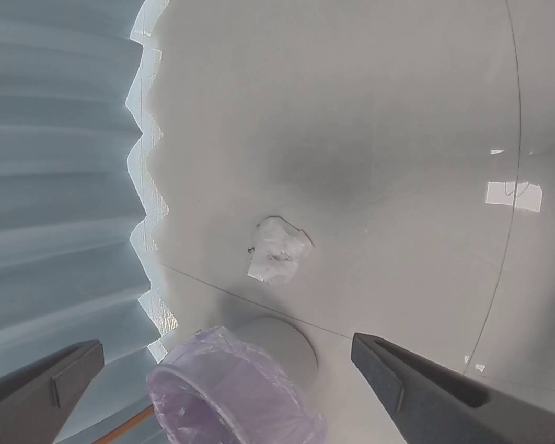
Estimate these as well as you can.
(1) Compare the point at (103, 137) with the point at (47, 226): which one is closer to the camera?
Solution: the point at (47, 226)
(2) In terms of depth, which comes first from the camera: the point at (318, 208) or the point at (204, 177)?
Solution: the point at (318, 208)
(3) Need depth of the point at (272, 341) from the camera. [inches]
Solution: 17.7 in
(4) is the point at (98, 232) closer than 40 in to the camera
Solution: yes
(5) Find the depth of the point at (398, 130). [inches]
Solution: 14.0 in
